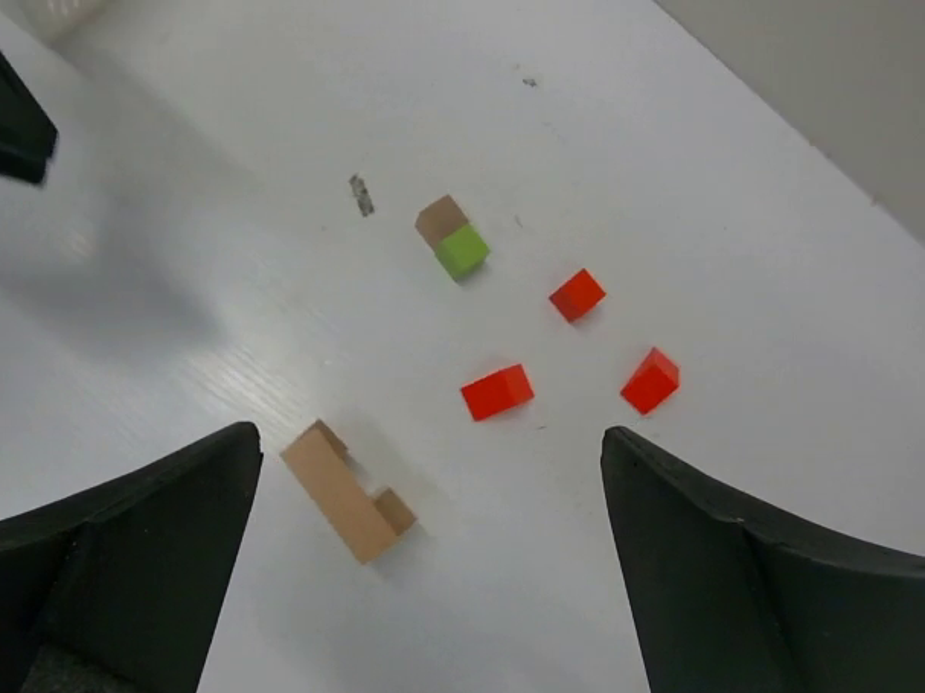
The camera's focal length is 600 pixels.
To avoid the lime green block at pixel <464, 253>, the gripper should sidestep left.
For the lime green block at pixel <464, 253> to end up where the tan cube at pixel <438, 221> is, the camera-frame move is 1.7 cm left, 2.2 cm up and 0.1 cm forward.
